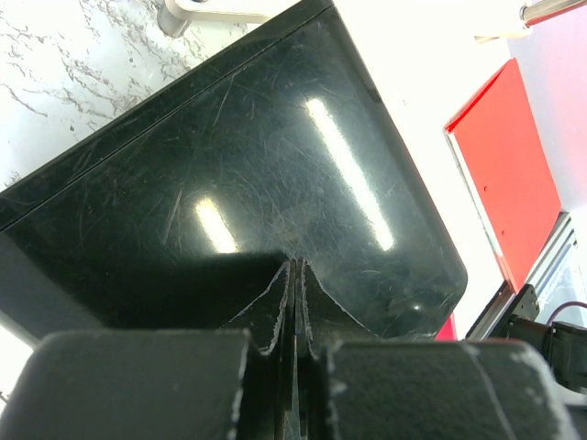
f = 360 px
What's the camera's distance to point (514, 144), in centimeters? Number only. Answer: 59.0
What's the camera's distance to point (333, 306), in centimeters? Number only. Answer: 9.7
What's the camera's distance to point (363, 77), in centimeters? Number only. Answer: 17.5
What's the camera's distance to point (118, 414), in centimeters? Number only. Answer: 3.0
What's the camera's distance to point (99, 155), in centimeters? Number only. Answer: 11.3
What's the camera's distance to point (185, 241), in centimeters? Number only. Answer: 13.1
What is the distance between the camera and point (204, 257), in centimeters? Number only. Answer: 13.5
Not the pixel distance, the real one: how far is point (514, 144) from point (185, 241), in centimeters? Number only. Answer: 62.3
